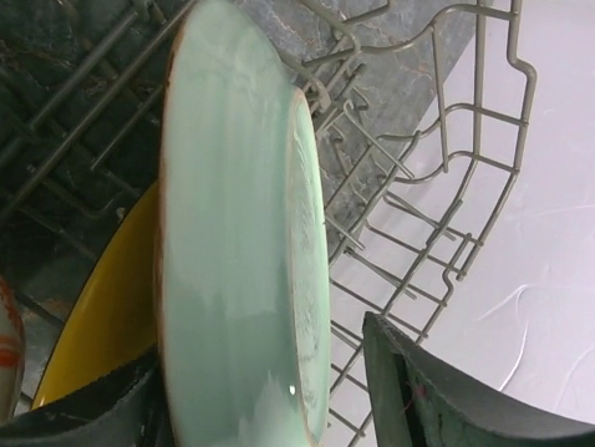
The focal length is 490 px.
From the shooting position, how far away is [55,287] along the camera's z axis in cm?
20.3

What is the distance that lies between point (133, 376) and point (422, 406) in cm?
5.3

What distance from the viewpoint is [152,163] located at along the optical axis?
21.6cm

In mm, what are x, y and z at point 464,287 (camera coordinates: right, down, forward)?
(148, 57, 429)

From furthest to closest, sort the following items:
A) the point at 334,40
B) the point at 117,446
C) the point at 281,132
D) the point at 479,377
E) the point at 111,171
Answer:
the point at 479,377 → the point at 334,40 → the point at 111,171 → the point at 281,132 → the point at 117,446

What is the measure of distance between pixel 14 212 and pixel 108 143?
43 millimetres

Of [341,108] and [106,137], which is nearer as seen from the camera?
[106,137]

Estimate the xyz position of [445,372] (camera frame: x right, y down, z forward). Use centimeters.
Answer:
(2.8, 2.9, 9.2)

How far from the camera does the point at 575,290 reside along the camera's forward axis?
39.6 centimetres

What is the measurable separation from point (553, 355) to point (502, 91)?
0.248 m

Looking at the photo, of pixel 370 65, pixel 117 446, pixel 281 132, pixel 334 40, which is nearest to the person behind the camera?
pixel 117 446

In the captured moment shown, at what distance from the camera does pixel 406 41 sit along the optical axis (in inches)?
13.76

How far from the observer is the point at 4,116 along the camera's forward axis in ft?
0.520

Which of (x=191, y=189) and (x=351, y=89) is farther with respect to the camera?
(x=351, y=89)

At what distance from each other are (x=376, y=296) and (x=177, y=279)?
335 millimetres

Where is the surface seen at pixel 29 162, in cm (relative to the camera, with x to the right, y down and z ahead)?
(-9.5, -2.1, 17.1)

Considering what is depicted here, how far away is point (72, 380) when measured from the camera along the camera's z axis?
0.118m

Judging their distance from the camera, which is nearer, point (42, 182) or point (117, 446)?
point (117, 446)

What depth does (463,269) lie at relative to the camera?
392 millimetres

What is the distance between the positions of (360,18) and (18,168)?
0.661ft

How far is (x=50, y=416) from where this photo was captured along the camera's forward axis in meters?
0.070

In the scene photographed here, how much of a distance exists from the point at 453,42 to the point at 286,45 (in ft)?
0.724

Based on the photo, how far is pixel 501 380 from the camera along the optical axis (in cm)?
39.6
